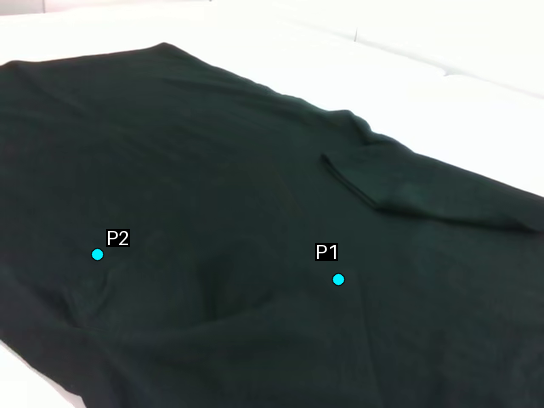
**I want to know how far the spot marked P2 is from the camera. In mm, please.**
Somewhere near 352 millimetres.

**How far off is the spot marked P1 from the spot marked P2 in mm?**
That's roughly 166 millimetres.

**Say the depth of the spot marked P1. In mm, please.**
362 millimetres or so.

